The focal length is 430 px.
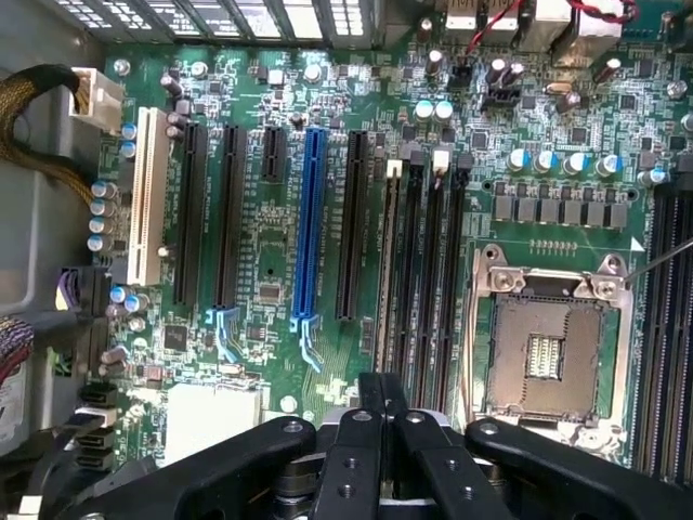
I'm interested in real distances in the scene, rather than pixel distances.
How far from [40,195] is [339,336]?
0.155 m

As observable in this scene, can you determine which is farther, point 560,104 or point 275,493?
point 560,104

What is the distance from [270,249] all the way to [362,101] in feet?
0.284

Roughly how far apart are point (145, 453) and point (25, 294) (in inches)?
3.93

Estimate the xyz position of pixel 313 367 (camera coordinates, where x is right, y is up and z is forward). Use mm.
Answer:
(-16, -51, 213)

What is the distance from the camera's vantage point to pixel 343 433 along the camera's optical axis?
0.101m

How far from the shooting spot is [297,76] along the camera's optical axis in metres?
0.212

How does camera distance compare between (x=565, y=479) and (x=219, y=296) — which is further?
(x=219, y=296)

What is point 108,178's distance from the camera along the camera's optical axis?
0.724 feet

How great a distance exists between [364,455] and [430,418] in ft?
0.101

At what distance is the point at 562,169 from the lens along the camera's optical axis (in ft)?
0.658

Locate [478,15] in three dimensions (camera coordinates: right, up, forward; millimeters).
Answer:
(61, 114, 193)

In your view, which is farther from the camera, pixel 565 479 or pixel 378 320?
pixel 378 320

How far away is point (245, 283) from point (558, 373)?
158 mm

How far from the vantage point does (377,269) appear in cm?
20.8

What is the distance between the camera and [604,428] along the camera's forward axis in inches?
7.81

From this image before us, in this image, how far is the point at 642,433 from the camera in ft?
0.644

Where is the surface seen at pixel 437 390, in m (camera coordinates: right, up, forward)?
(0.044, -0.060, 0.205)

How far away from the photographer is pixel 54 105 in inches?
7.92

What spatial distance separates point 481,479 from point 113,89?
0.761ft

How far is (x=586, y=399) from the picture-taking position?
0.199 metres
